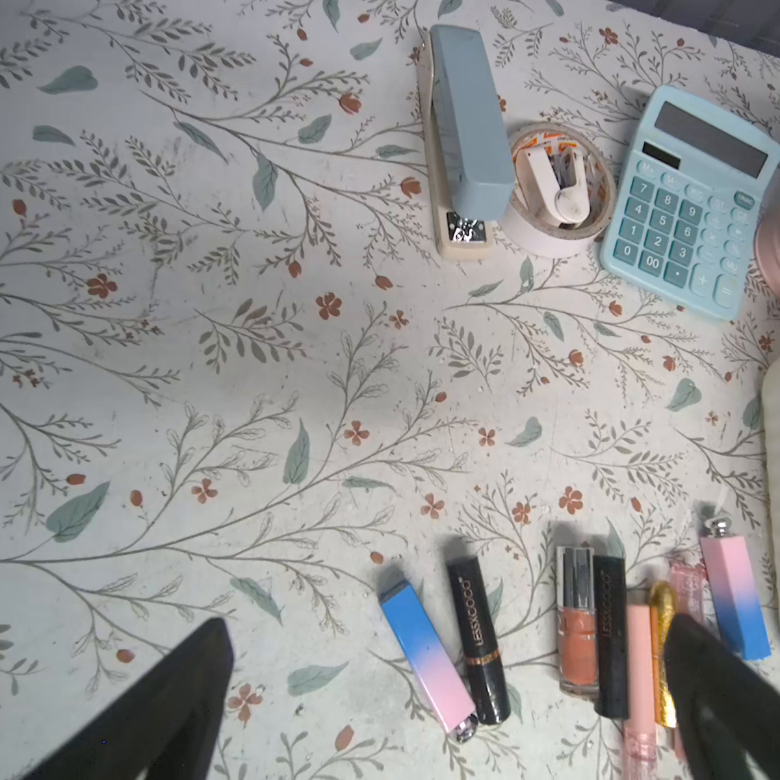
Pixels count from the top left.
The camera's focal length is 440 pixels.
[INFO] fingertip distance (the gloss tube @ (485, 673)): 17 centimeters.
[INFO] L/R of the light blue calculator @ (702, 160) w.r.t. gripper: Right.
[INFO] in-plane offset from the gripper's centerline to the stapler @ (459, 104): Right: 1 centimeter, then up: 11 centimeters.
